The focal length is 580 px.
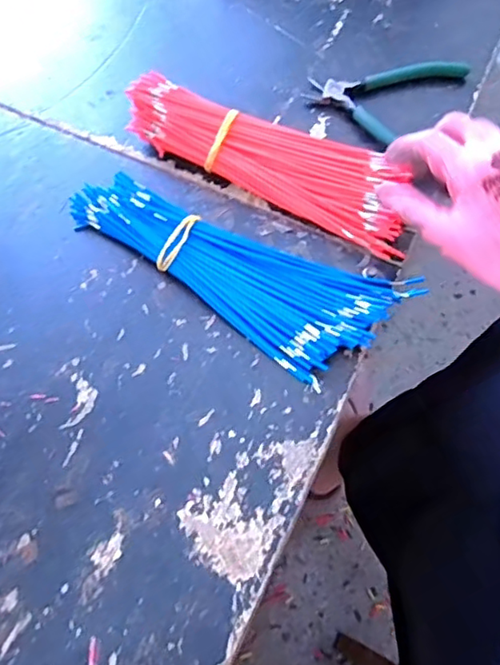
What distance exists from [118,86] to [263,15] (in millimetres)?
169

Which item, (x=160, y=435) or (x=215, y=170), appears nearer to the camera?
(x=160, y=435)

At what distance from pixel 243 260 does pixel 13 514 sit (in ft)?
0.750

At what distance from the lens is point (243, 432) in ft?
1.303

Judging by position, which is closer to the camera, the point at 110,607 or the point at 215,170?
the point at 110,607

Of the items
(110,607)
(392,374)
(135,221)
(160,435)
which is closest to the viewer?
(110,607)

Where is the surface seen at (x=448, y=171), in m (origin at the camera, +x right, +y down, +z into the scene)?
(0.126, -0.103, 0.356)

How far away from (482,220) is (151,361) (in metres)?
0.243

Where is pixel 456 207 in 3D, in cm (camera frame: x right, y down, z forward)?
(13.1, -8.0, 35.8)

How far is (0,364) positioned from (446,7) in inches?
20.99

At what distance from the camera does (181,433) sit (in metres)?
0.399

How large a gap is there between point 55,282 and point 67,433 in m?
0.119

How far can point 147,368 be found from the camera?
42.1cm

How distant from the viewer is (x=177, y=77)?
20.88 inches

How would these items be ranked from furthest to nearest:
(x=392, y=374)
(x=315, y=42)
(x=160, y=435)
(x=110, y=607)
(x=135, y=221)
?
(x=392, y=374), (x=315, y=42), (x=135, y=221), (x=160, y=435), (x=110, y=607)

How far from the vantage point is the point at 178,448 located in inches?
15.57

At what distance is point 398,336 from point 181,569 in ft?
2.342

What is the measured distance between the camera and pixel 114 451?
1.307 ft

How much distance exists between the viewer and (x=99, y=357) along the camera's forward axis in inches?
16.77

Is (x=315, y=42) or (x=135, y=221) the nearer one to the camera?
(x=135, y=221)

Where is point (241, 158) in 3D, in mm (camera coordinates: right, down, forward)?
(-7, -141, 458)

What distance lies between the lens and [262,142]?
1.518ft

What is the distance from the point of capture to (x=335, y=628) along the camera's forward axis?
0.853 meters
